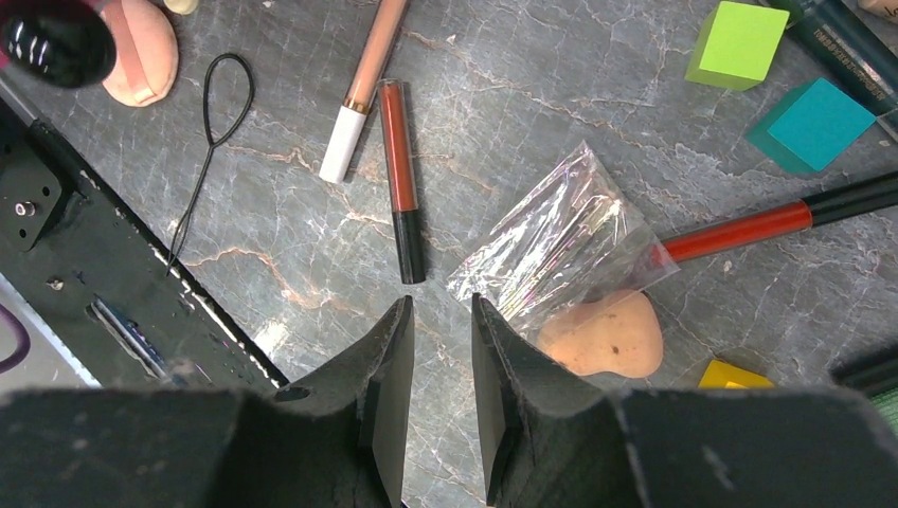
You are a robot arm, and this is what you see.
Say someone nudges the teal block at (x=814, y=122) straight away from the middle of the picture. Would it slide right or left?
right
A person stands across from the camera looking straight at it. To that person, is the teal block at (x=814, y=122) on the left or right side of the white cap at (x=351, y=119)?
left
